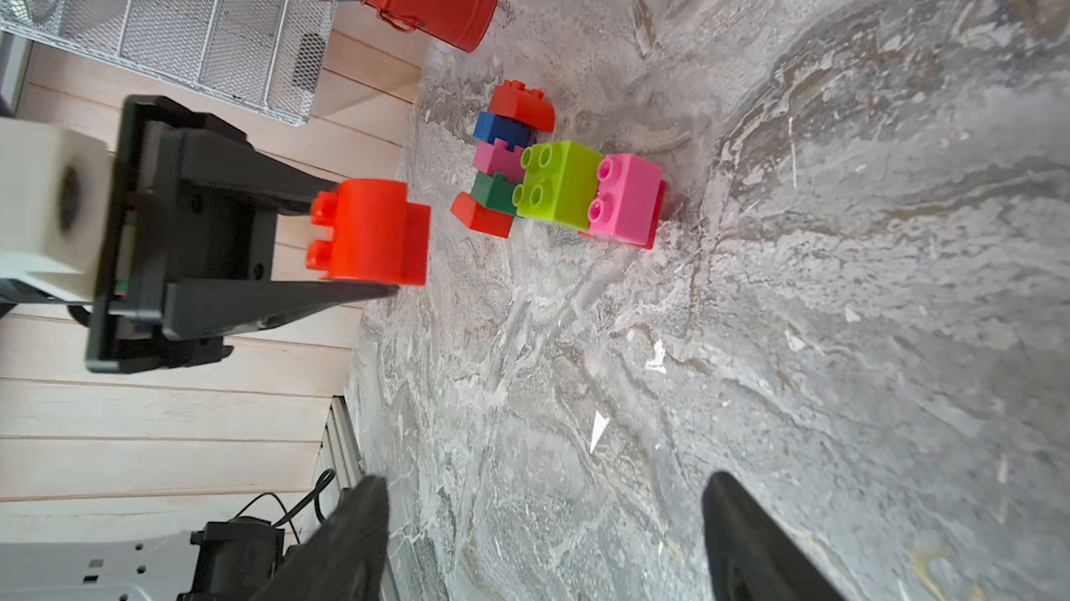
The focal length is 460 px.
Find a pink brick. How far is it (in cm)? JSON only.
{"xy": [623, 220], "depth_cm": 18.7}
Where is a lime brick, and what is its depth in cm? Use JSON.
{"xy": [559, 188], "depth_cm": 19.0}
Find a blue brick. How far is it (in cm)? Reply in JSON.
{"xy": [495, 128], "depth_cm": 33.1}
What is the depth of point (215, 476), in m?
0.669
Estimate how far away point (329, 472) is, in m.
0.603
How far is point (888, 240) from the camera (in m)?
0.138
